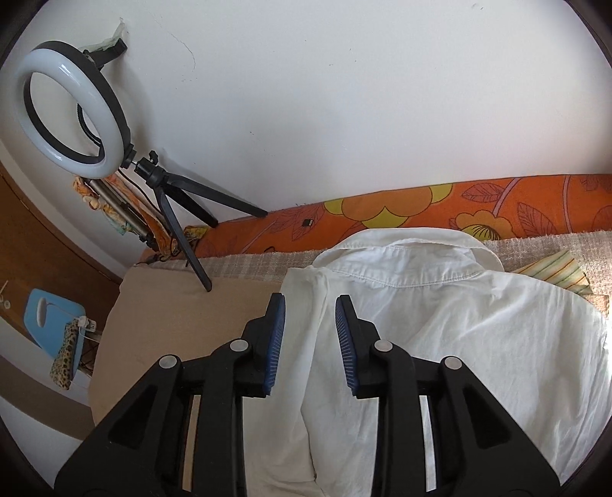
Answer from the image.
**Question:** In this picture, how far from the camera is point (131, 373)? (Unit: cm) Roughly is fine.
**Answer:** 30 cm

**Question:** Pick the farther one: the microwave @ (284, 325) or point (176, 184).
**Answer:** no microwave in view

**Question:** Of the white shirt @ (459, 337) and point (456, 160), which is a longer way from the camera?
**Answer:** point (456, 160)

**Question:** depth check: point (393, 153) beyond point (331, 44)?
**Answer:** yes

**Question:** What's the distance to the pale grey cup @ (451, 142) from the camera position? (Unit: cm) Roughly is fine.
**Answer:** not in view

